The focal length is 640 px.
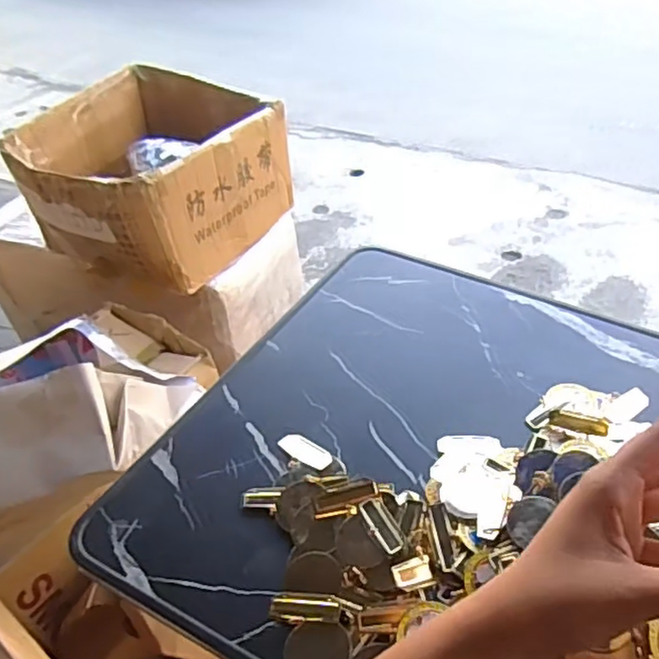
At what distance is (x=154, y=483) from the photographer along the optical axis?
0.45 m

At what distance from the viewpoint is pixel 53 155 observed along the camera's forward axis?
1193 millimetres

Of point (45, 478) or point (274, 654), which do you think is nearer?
point (274, 654)

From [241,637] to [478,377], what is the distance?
264 mm

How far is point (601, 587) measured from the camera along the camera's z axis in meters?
0.25

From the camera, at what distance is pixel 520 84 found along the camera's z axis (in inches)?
100.08

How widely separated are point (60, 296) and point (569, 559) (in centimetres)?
133.3

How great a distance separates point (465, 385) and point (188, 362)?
572mm

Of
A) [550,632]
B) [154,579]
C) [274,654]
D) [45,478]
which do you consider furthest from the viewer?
[45,478]

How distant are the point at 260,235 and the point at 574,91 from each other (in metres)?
1.79

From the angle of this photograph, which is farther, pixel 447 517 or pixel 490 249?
pixel 490 249

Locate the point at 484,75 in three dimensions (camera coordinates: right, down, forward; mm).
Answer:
(630, -995, 2617)

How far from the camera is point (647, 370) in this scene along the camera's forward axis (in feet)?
1.62

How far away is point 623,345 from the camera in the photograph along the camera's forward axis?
1.695ft

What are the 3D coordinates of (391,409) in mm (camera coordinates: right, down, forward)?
(50, 63, 486)

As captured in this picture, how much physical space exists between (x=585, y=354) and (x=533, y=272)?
1.40 meters

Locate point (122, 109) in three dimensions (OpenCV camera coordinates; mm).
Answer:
(-379, -405, 1302)

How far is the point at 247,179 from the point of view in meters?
1.19

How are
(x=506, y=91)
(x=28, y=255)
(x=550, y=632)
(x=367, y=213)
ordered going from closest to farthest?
(x=550, y=632) < (x=28, y=255) < (x=367, y=213) < (x=506, y=91)

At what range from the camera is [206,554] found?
407mm

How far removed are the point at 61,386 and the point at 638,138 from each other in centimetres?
225.5

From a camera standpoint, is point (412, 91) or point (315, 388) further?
point (412, 91)

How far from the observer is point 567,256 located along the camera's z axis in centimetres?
188.9
